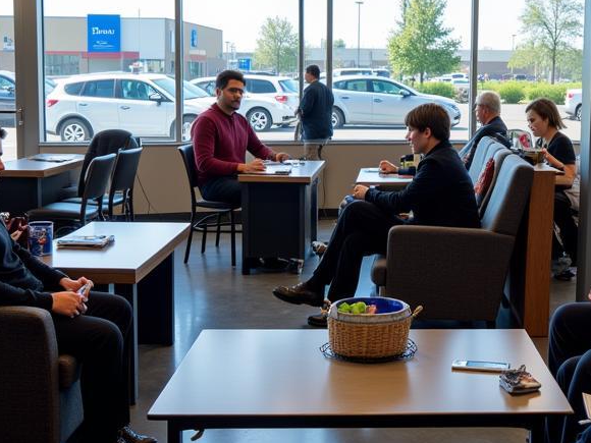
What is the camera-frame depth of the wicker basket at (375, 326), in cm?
278.9
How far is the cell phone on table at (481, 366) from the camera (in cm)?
273.6
